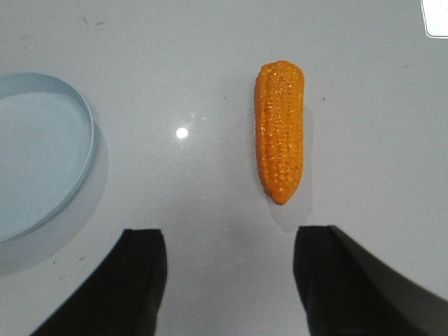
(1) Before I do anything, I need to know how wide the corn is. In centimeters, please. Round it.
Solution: 4
